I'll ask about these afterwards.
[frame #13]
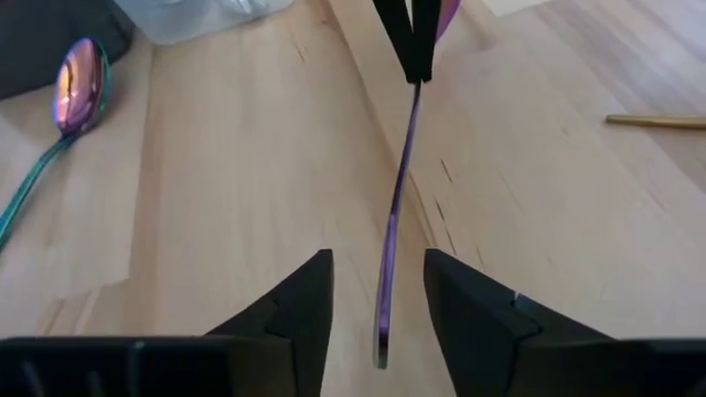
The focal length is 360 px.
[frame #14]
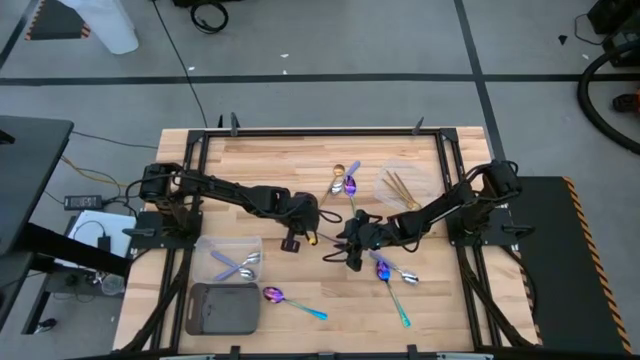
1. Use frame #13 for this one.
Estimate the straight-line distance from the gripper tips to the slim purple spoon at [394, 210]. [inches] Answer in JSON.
{"result_in": 2.3}
